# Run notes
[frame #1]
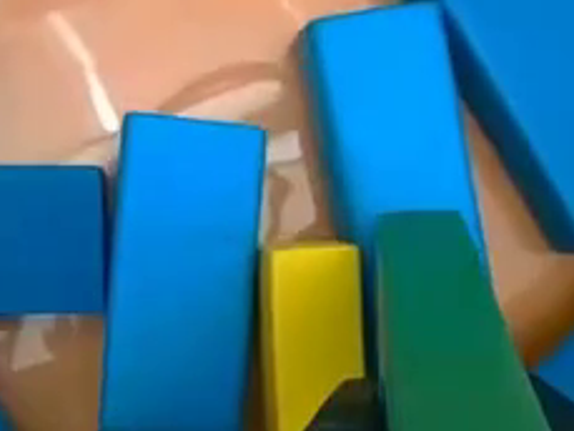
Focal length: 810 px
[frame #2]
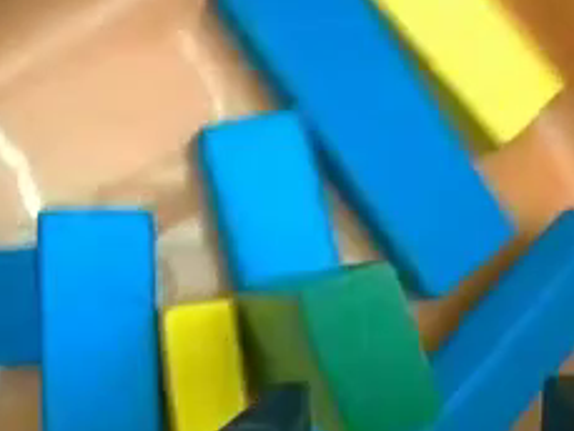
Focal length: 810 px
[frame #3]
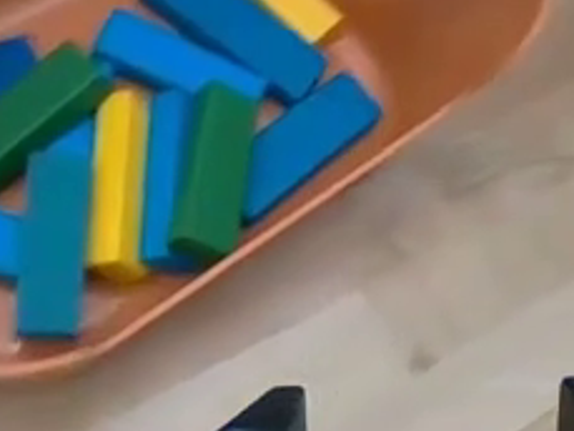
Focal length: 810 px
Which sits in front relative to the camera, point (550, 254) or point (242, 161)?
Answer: point (242, 161)
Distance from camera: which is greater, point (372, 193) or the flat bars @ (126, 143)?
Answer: point (372, 193)
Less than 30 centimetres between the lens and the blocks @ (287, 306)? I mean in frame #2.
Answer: Yes
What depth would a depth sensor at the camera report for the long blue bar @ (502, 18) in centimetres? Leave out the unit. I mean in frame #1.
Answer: 14.9
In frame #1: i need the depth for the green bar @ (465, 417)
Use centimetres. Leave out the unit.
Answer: 7.4
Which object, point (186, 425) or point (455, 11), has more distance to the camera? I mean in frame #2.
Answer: point (455, 11)
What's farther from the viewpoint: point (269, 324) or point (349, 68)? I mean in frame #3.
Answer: point (349, 68)
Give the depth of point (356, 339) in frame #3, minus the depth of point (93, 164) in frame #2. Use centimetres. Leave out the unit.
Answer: 17.2
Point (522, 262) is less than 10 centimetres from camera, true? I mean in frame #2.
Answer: No
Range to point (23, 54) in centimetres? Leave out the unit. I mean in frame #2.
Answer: 18.6
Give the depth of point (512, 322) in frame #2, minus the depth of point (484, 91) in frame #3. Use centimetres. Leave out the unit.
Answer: -24.4
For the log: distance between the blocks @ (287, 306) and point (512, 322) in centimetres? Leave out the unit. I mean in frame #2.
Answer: 7.5
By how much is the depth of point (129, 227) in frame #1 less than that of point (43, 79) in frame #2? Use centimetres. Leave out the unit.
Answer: 5.3
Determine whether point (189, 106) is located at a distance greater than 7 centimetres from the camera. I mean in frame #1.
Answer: Yes
